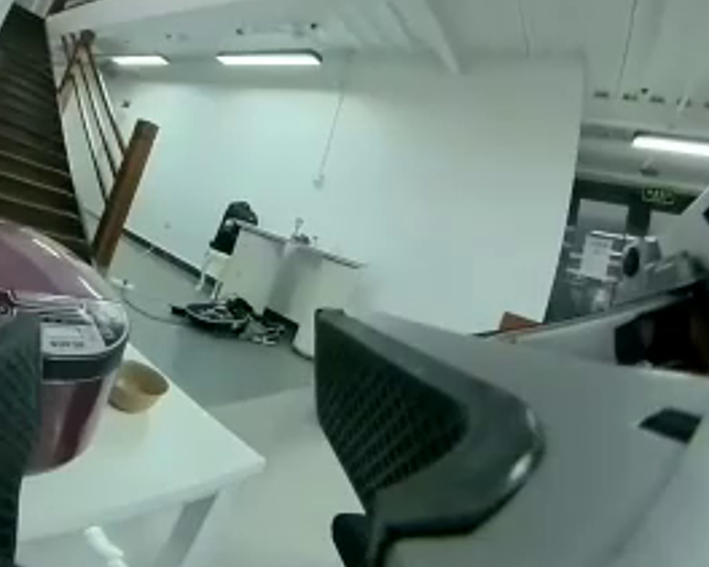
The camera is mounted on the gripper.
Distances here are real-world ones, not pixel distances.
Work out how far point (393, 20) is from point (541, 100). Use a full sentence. The Euclidean distance from point (393, 20) to point (541, 100) measures 1.28 m.
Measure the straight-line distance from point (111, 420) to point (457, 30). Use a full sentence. A straight line from point (111, 420) to point (457, 30) would be 3.24 m long.
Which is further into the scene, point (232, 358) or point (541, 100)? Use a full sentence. Ranking point (232, 358) and point (541, 100) by depth, the farther comes out as point (541, 100).
